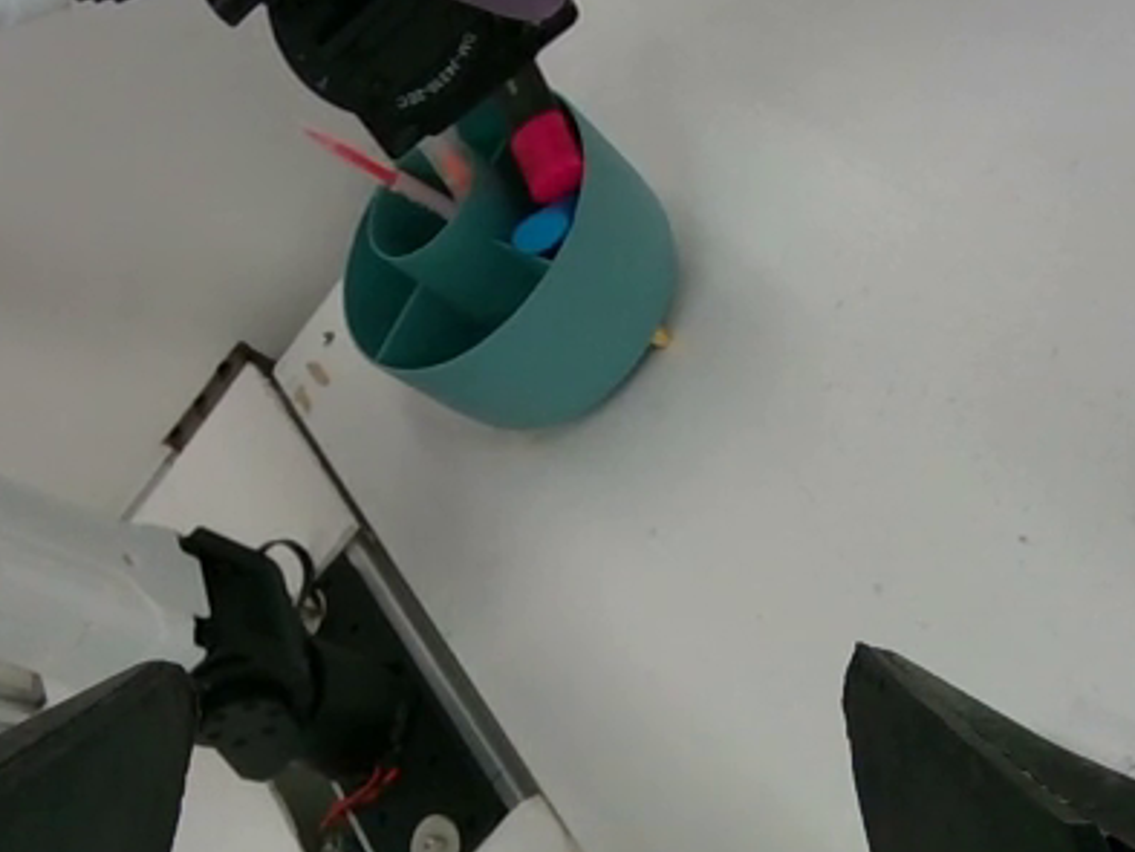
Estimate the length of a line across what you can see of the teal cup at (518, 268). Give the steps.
Physical size ≈ 13.6 cm
Endpoints: (406, 382), (626, 161)
Size in pixels = √((626 − 406)² + (382 − 161)²) = 312 px
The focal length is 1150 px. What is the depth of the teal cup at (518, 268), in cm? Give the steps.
Depth = focal length × physical size ÷ size in pixels = 1150 × 13.6 ÷ 312 = 50.1 cm
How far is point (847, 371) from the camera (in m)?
0.480
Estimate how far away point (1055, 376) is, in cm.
42.3
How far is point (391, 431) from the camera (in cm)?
65.7
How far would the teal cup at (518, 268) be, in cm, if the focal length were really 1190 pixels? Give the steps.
Depth = focal length × physical size ÷ size in pixels = 1190 × 13.6 ÷ 312 = 51.9 cm
